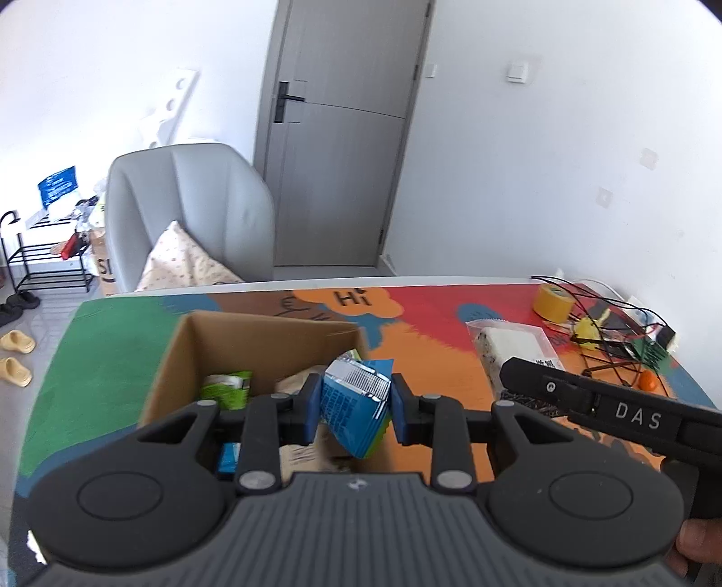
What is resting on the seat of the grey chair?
A patterned cushion
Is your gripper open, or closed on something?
Closed on a blue packet
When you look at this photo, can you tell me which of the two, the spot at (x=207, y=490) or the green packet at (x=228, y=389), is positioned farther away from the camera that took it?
the green packet at (x=228, y=389)
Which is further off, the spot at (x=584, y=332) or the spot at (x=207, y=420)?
the spot at (x=584, y=332)
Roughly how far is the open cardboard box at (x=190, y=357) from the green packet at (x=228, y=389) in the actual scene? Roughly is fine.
0.04m
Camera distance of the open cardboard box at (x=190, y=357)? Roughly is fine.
0.27m
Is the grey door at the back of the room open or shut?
Shut
